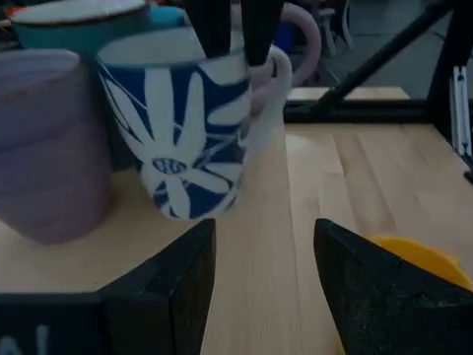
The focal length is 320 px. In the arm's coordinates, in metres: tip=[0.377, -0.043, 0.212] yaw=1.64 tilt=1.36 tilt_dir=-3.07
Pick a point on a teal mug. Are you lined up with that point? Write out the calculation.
Teal mug: pixel (74, 25)
Going straight down, the gripper lands at: (268, 344)
Error right in the image ≈ -0.110 m
Error up in the image ≈ 0.129 m
Image right, in the arm's axes = (cos(yaw), sin(yaw)) = (cos(1.64), sin(1.64)) = (-0.069, 0.998)
Image up, in the arm's axes = (-sin(yaw), cos(yaw)) = (-0.998, -0.069)
Move = error right · image right + error up · image up = -0.110 · (-0.069, 0.998) + 0.129 · (-0.998, -0.069) = (-0.121, -0.119) m
Goal = tip + move = (0.377, -0.043) + (-0.121, -0.119) = (0.256, -0.162) m
Distance to move = √((-0.121)² + (-0.119)²) = 0.170 m
Lined up (within 0.02 m)? 0.170 ≥ 0.02, so no
